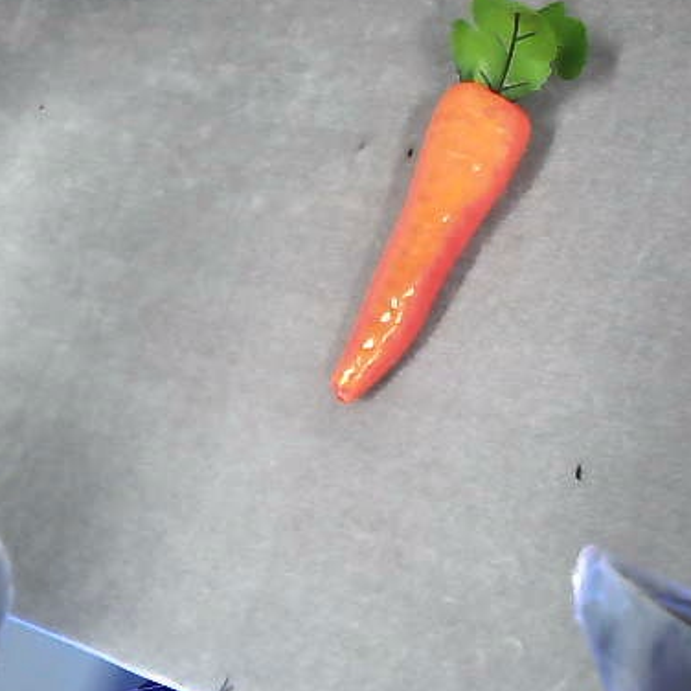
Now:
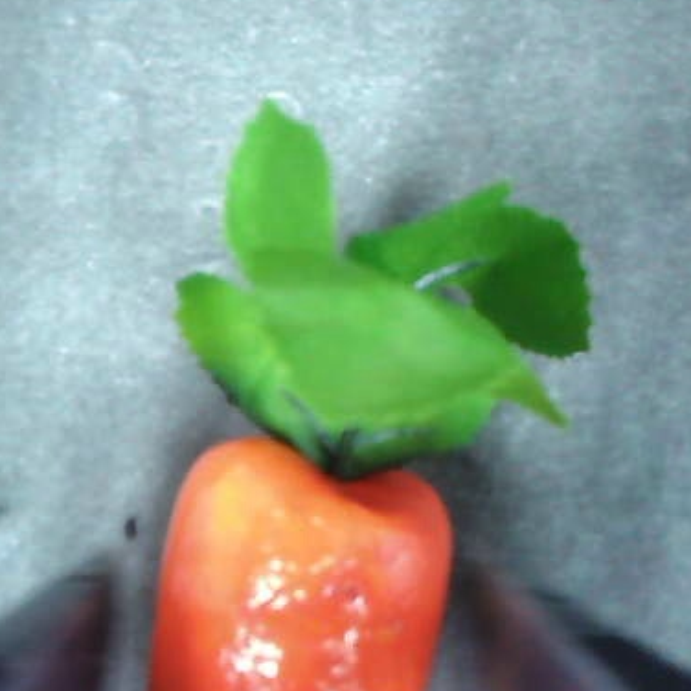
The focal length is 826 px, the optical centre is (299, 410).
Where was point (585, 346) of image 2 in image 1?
[579, 73]
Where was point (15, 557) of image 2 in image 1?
[356, 161]
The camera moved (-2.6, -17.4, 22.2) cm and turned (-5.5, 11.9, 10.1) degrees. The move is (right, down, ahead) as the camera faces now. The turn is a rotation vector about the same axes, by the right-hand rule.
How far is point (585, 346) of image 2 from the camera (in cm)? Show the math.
In image 1: (579, 73)
Lens distortion: small
With the camera's turn undone = (579, 73) rotated by (5.5, -11.9, -10.1) degrees = (338, -37)
Shift in y = -37 − 346 = -383 px
Pixels from centre = -37 − 410 = -447 px
Depth = (focal length × move down − pixels from centre × move ahead) / shift = (826 × (-17.4) − (-447) × 22.2) / (-383) = (-14372.4 − (-9923.4)) / (-383) = -4449 / (-383) = 11.6 cm
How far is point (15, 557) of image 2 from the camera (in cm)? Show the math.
In image 1: (356, 161)
Lens distortion: small
With the camera's turn undone = (356, 161) rotated by (5.5, -11.9, -10.1) degrees = (129, 77)
Shift in y = 77 − 557 = -480 px
Pixels from centre = 77 − 410 = -333 px
Depth = (focal length × move down − pixels from centre × move ahead) / shift = (826 × (-17.4) − (-333) × 22.2) / (-480) = (-14372.4 − (-7392.6)) / (-480) = -6979.8 / (-480) = 14.5 cm
